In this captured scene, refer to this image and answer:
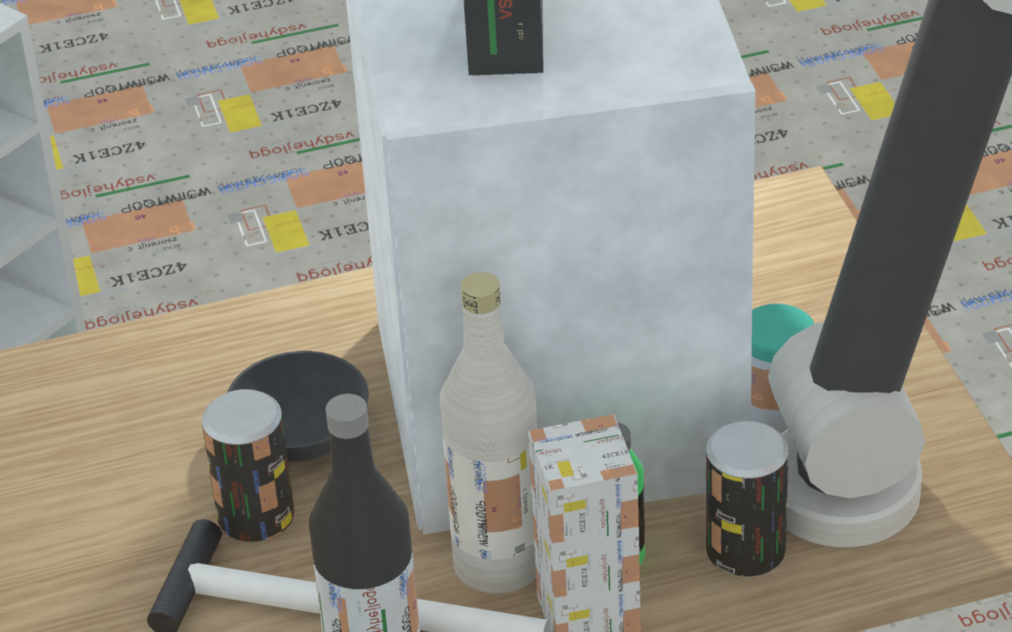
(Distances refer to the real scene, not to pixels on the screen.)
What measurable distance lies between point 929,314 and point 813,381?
4.968ft

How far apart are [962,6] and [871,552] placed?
510 millimetres

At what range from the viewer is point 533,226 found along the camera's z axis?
2163 millimetres

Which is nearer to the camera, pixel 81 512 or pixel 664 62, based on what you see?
pixel 664 62

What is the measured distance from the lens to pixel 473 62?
84.14 inches

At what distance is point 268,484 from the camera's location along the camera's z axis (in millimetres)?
2318

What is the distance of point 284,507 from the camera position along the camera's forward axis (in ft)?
7.704

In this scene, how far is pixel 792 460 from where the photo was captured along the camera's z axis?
92.70 inches

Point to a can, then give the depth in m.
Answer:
[248,465], 2.296 m

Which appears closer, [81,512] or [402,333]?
[402,333]

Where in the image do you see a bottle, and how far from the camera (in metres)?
(360,535), 2.076 metres

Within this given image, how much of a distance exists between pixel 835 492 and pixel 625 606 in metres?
0.205

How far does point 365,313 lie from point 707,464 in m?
0.457

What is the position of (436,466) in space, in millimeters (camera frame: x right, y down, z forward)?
(-58, 125, 2310)

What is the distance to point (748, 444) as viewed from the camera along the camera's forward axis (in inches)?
88.42

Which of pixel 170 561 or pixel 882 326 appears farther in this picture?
pixel 170 561

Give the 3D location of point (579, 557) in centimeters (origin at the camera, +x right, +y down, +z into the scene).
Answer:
(5.7, 18.8, 217.7)

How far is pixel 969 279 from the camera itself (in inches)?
149.71

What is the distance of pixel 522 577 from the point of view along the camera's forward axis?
7.534 ft
